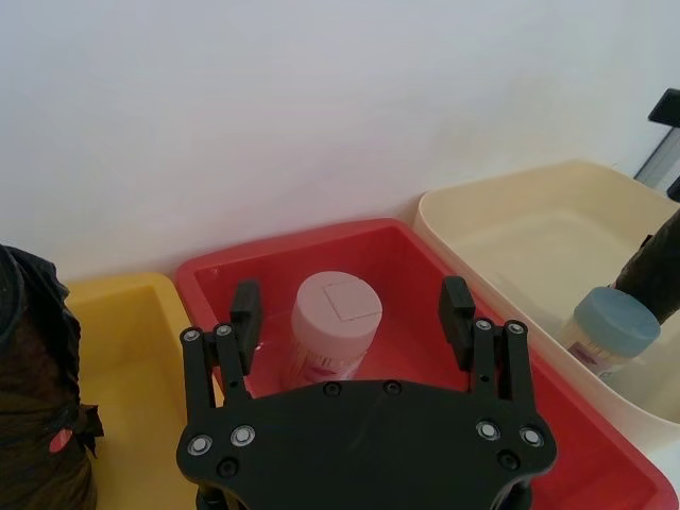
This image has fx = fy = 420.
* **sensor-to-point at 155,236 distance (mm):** 231
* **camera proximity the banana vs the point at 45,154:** no banana in this image
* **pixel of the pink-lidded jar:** 335,330
